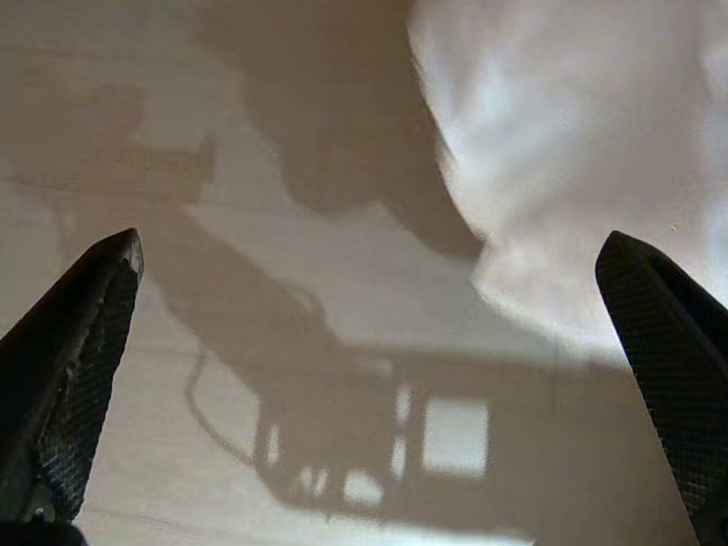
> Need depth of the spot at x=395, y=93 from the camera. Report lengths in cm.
77.4 centimetres
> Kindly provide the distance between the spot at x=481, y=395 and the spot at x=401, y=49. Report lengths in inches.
17.4 inches
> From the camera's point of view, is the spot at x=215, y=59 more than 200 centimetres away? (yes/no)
no
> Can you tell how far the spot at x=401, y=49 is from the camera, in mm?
780 millimetres
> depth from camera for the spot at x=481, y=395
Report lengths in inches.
27.9 inches
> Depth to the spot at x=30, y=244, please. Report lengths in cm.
76.2 centimetres
